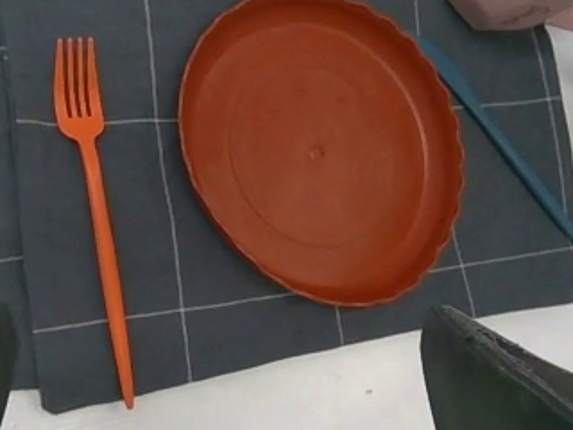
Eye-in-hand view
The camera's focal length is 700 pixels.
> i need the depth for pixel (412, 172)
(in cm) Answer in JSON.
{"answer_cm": 42.3}
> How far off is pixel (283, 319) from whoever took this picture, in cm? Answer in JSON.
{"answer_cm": 37.2}
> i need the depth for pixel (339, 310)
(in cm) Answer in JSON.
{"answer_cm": 38.6}
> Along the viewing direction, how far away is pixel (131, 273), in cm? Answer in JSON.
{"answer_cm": 33.9}
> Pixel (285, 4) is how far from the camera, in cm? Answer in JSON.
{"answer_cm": 39.4}
